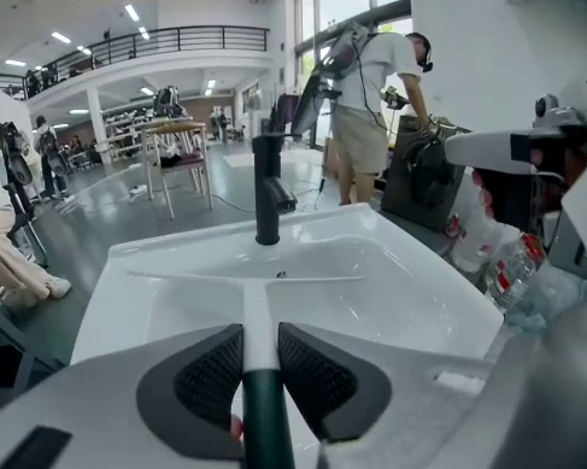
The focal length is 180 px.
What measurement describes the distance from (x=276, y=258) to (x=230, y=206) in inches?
51.60

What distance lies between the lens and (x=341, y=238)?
0.365 m

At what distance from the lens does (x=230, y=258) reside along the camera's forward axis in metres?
0.287

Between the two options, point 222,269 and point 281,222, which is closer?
point 222,269

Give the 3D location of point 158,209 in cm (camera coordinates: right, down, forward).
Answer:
(-120.7, -23.3, 136.9)

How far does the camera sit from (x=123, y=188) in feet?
5.813

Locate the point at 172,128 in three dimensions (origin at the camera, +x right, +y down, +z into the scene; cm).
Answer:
(-73.6, -68.1, 89.9)

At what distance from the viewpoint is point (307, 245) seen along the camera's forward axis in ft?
1.114

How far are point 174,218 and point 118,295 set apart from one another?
1286 mm

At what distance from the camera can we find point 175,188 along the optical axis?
1.767m

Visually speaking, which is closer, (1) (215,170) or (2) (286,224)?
(2) (286,224)

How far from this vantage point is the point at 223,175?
2209 millimetres

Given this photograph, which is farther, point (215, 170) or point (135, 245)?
point (215, 170)

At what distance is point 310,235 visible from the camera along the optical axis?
14.13 inches

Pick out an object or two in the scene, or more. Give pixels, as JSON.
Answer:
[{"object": "handle", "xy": [256, 344]}, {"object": "blade", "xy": [251, 276]}, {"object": "basin", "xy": [408, 289]}]

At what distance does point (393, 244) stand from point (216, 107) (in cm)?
612.2

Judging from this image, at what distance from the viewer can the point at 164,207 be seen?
4.592 feet

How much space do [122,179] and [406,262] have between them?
11.781 feet
